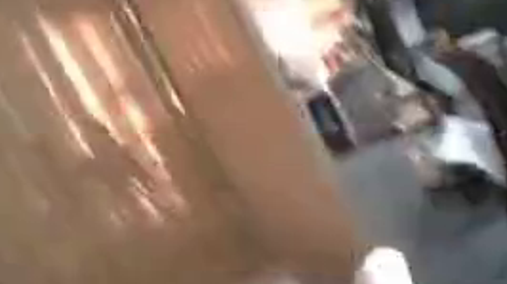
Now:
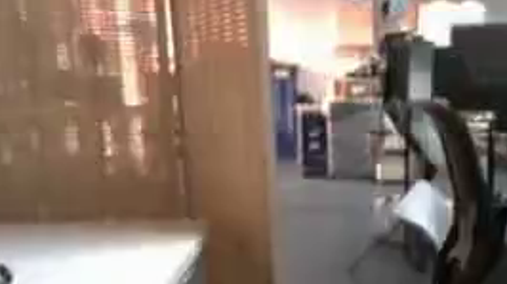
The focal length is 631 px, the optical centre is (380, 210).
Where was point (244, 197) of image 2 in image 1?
[315, 221]
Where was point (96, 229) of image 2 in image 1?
out of view
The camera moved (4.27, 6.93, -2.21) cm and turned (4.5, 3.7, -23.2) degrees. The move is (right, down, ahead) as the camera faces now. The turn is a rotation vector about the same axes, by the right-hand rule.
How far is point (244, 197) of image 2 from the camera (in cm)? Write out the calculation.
Same point in image 1: (315, 221)
Lens distortion: small
Corrected for the turn = (315, 221) rotated by (-4.5, -3.7, 23.2) degrees = (265, 235)
Parallax in y = 235 − 197 = 38 px
Pixels from centre = 235 − 210 = 25 px
Depth = (focal length × move down − pixels from centre × move ahead) ÷ parallax = (631 × 6.93 − 25 × (-2.21)) ÷ 38 = (4372.83 − (-55.25)) ÷ 38 = 4428.08 ÷ 38 = 116.5 cm
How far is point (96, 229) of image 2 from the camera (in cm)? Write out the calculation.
Same point in image 1: out of view, so can't triangulate
Estimated depth ≈ 121.9 cm
